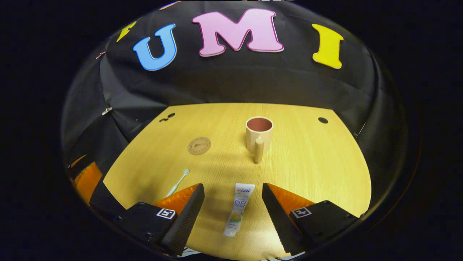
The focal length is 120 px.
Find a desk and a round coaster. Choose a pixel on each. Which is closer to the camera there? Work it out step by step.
Desk: pixel (311, 162), depth ≈ 28.0 cm
Round coaster: pixel (199, 145), depth ≈ 41.3 cm
Depths: 28.0 < 41.3
Answer: desk
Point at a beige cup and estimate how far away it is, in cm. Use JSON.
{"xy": [258, 134], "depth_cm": 27.4}
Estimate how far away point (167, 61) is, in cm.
42.4
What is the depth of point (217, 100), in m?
0.65
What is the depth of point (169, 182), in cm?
29.4
